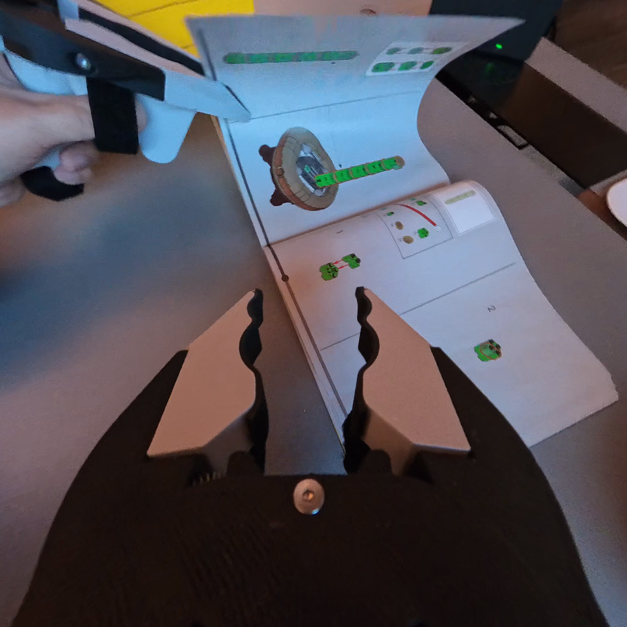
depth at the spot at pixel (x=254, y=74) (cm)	16.1
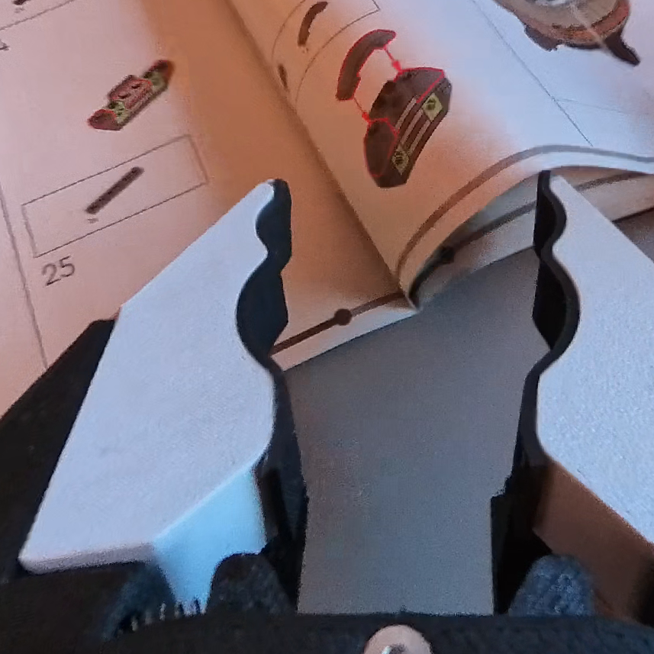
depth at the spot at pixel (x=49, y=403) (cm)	8.7
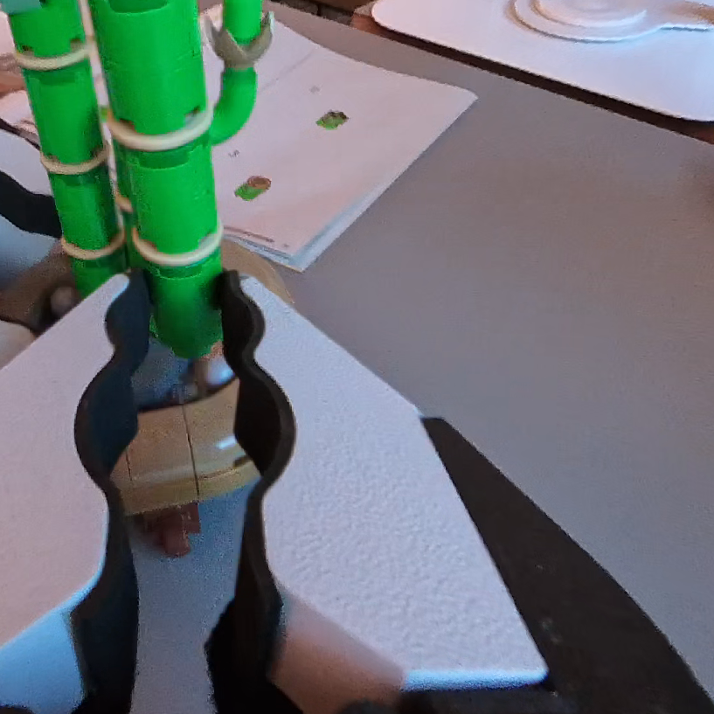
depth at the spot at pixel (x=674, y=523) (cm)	23.6
